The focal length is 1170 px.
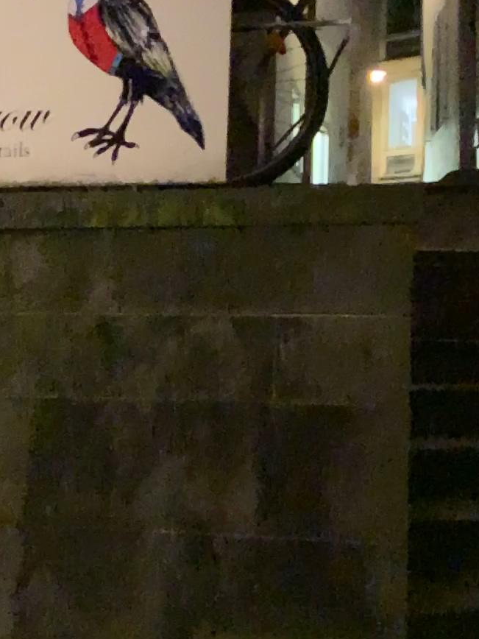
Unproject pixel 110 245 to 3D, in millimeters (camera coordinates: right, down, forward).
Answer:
(-355, -204, 3192)

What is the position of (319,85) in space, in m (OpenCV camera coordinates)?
(0.22, -0.65, 3.30)

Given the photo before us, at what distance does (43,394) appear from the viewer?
320 centimetres

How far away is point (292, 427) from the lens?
10.1ft

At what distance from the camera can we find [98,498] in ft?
10.4

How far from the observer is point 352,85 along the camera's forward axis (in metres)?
3.20

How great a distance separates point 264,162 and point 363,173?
30 cm

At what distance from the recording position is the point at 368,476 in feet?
9.97

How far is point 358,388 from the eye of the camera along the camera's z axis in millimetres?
3030

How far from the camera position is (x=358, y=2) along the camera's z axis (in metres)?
3.23

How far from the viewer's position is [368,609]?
301 centimetres

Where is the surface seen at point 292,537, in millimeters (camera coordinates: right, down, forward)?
(138, 573, 3064)

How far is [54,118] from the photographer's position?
3283 millimetres
